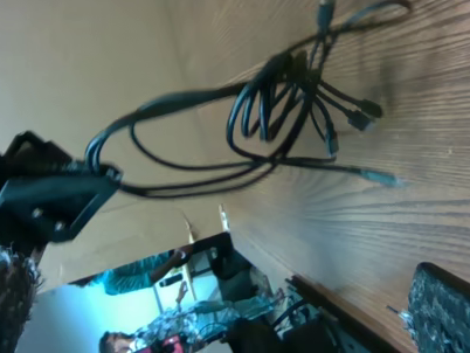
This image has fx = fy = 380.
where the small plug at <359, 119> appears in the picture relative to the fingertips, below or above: Above
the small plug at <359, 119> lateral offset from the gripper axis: Right 5.1 inches
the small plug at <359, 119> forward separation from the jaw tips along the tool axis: 11.0 inches
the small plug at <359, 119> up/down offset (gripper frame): Down 2.6 inches
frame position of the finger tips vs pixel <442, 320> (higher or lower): Higher
